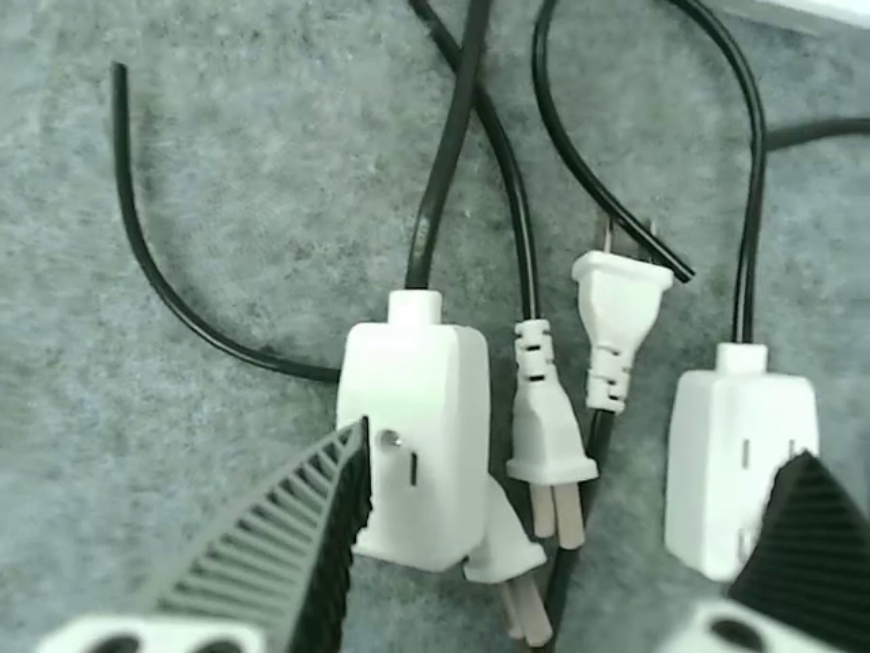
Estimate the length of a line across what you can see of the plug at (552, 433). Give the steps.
True span: about 1.6 cm
Opposite edges: (513, 447), (578, 425)
Span in pixels = sqrt((578 - 513)^2 + (447 - 425)^2) = 69 px
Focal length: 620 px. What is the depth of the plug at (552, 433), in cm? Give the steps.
Depth = focal length * true span / span in pixels = 620 * 1.6 / 69 = 14.4 cm
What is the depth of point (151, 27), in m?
0.142
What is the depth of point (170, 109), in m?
0.141
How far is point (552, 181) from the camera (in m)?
0.155
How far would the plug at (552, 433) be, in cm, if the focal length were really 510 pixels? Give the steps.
Depth = focal length * true span / span in pixels = 510 * 1.6 / 69 = 11.8 cm
